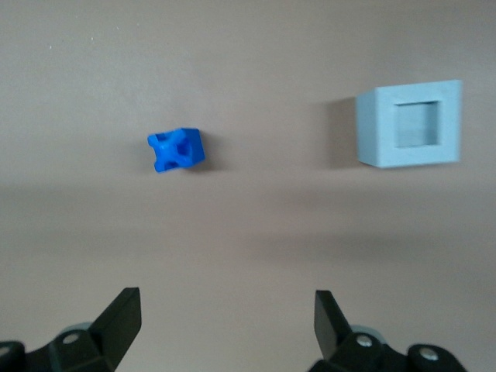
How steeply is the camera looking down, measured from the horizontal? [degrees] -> 80
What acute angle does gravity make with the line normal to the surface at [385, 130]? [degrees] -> 2
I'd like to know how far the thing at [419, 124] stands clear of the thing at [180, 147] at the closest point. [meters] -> 0.206
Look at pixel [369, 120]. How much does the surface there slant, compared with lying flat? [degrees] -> 90
